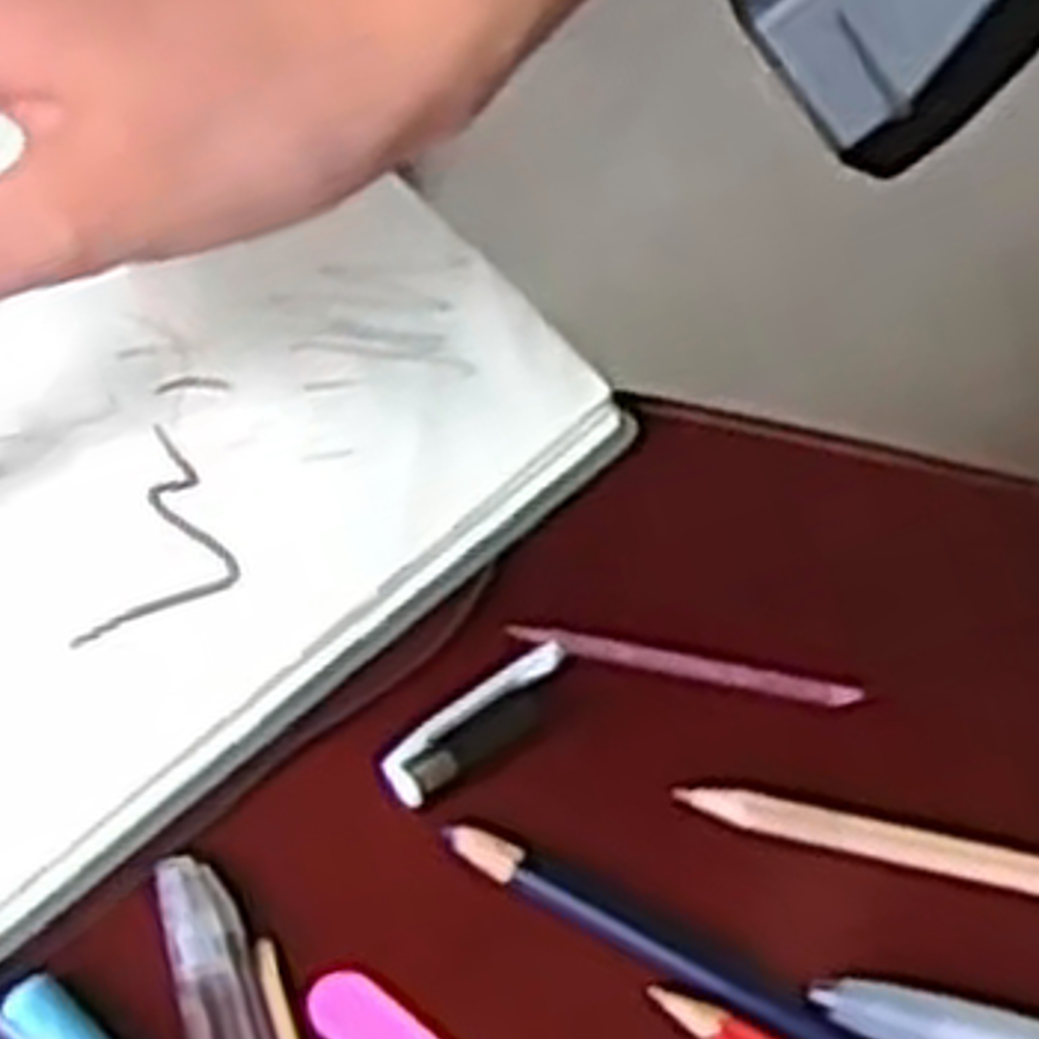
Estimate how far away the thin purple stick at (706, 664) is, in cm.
45.9
